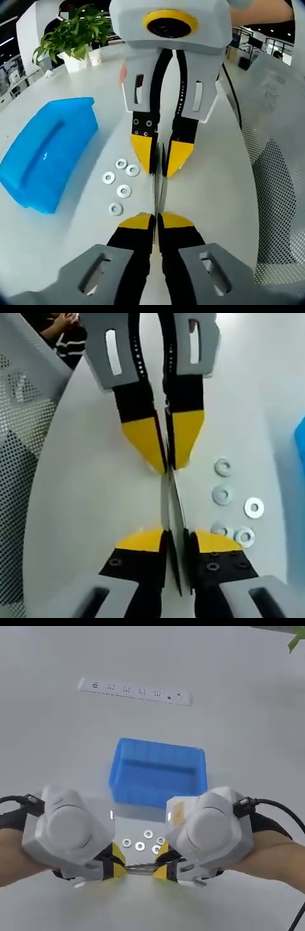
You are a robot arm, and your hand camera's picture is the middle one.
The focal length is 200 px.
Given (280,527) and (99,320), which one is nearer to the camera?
(99,320)

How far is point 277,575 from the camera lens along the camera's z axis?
0.342 feet

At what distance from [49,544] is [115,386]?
12.7cm

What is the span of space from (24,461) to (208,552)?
0.626ft

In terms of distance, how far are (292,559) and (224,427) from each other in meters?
0.126

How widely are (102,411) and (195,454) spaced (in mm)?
96

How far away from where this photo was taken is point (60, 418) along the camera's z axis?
7.01 inches

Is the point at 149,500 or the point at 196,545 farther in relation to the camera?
the point at 149,500

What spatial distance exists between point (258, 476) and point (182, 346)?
0.111 meters

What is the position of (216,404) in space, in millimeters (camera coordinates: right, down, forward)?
(59, -57, 168)

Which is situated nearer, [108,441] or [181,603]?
[181,603]

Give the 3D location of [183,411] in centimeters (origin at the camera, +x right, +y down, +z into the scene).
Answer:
(1.8, -3.1, 11.0)

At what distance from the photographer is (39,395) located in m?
0.192

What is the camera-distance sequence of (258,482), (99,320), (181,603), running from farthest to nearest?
(258,482) > (181,603) > (99,320)

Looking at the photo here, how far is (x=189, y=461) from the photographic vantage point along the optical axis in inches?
5.81

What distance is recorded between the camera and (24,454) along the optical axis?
17.8cm

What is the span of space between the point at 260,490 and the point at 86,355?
0.489 feet

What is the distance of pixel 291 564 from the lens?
0.344ft

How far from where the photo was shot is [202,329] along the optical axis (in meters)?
0.083

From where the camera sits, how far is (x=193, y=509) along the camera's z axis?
13.3cm

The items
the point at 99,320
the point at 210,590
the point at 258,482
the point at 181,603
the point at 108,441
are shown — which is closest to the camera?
the point at 210,590

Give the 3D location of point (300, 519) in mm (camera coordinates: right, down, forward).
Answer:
(114, 47, 117)

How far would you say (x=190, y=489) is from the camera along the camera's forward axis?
0.456 ft
